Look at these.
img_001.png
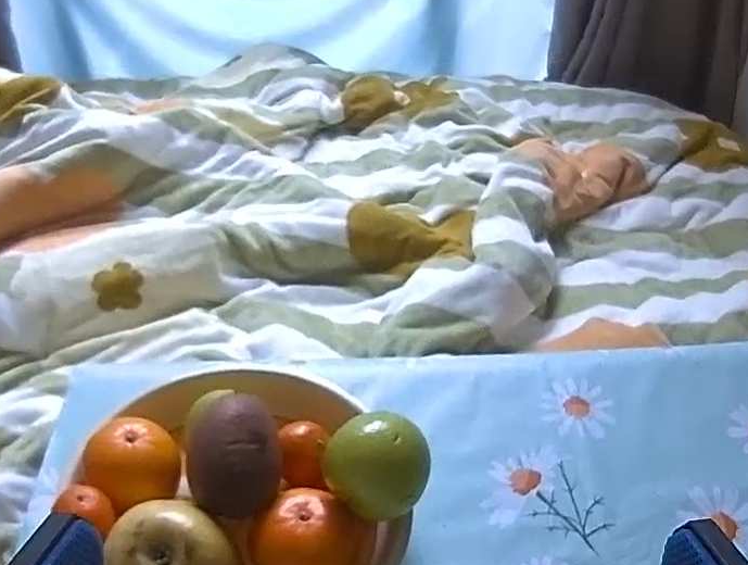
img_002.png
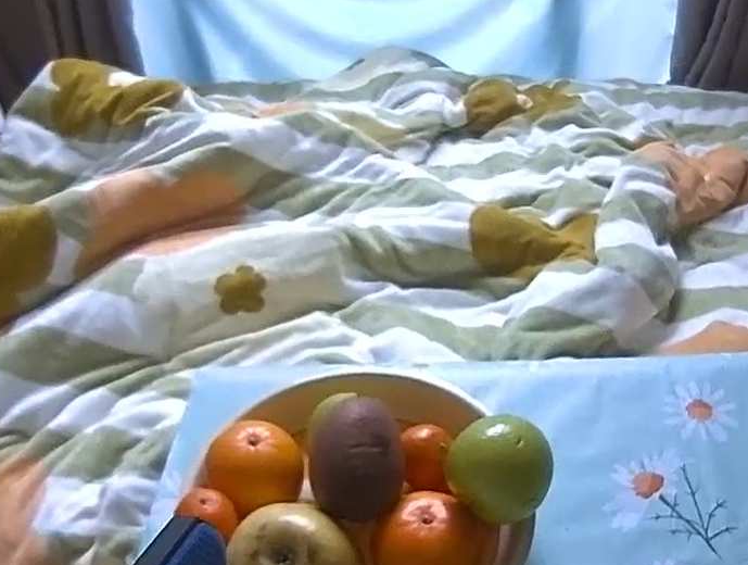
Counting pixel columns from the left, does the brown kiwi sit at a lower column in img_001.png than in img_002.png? yes
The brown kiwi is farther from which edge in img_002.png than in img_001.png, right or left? left
